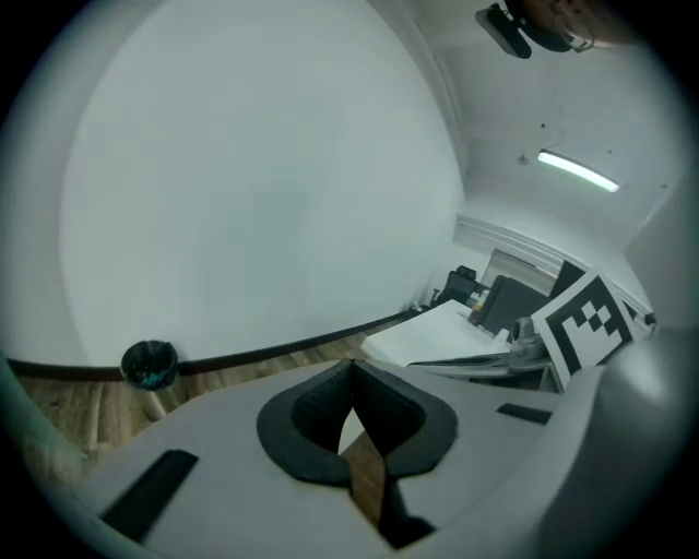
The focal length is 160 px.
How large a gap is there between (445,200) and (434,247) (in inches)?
28.12

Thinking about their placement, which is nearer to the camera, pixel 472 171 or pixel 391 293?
pixel 391 293

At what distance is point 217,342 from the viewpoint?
0.703 m

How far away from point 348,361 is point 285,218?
78.9 cm

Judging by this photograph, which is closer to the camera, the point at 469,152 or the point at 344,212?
the point at 344,212

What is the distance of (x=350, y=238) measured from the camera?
1.090 metres

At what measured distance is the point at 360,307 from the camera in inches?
60.96

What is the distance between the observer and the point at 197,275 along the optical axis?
55.0cm

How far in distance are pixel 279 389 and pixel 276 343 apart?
111.5cm

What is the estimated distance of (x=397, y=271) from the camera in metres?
1.774

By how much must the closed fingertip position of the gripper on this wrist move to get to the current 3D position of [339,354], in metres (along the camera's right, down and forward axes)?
(-0.108, 0.600, 1.215)

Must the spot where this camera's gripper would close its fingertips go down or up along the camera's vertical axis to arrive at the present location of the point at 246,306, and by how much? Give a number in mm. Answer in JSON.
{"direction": "down", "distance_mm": 95}

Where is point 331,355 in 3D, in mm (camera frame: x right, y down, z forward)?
(-159, 638, 1270)

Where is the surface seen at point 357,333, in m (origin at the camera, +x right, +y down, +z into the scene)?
(0.075, 0.610, 1.738)

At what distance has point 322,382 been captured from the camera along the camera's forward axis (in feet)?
0.244

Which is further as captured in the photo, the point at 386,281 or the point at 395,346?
the point at 386,281

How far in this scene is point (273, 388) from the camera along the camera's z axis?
65mm

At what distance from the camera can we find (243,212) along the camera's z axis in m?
0.595

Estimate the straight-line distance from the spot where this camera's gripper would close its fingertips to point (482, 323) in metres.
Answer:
0.746

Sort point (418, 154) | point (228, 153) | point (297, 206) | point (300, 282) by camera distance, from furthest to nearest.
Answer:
point (418, 154)
point (300, 282)
point (297, 206)
point (228, 153)

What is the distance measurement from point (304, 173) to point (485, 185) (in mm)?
3821

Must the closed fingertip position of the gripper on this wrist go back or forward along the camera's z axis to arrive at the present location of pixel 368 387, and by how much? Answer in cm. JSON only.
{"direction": "back", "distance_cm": 2.5}

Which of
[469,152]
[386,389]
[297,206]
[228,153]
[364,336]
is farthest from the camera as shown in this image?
[469,152]

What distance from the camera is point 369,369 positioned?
0.297 ft

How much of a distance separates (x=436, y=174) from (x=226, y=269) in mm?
2130

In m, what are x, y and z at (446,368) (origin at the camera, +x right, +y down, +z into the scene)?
(0.082, 0.078, 0.120)

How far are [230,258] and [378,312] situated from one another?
5.218 feet
